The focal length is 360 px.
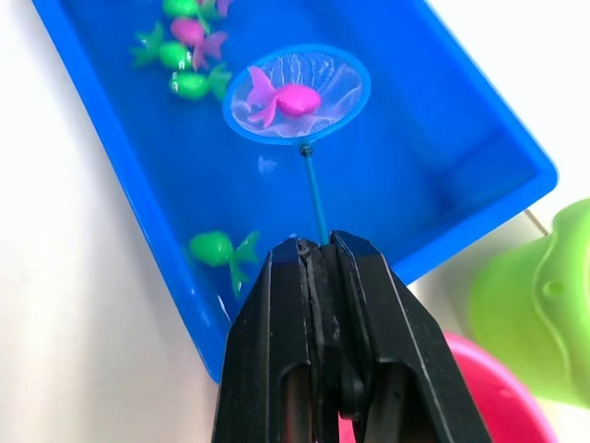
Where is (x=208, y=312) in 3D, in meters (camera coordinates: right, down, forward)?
(-0.036, 0.039, 0.151)

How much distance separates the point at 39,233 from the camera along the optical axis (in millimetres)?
212

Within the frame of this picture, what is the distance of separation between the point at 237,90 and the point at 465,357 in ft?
0.560

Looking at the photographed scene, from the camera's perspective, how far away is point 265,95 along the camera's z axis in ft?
0.641

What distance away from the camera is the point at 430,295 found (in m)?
0.219

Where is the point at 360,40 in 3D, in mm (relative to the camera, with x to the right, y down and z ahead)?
(49, -132, 264)

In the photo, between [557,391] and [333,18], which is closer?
[557,391]

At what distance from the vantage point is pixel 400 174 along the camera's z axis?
0.763 ft

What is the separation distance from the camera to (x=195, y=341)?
0.149 meters

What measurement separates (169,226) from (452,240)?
13.4cm

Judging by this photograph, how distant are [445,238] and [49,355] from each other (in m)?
0.218

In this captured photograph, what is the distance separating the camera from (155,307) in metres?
0.206

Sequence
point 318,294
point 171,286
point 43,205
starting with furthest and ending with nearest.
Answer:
point 43,205
point 171,286
point 318,294

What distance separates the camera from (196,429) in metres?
0.190

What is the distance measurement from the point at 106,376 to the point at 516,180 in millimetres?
250

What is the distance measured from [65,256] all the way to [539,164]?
0.271 meters

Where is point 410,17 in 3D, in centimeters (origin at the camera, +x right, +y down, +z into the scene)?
(7.3, -12.8, 22.6)

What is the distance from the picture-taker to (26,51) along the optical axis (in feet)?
0.824

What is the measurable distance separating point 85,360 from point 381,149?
21.5 cm

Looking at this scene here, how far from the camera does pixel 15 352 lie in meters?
0.191

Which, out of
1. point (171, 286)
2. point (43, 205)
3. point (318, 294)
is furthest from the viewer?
point (43, 205)

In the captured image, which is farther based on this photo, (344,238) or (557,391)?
(557,391)
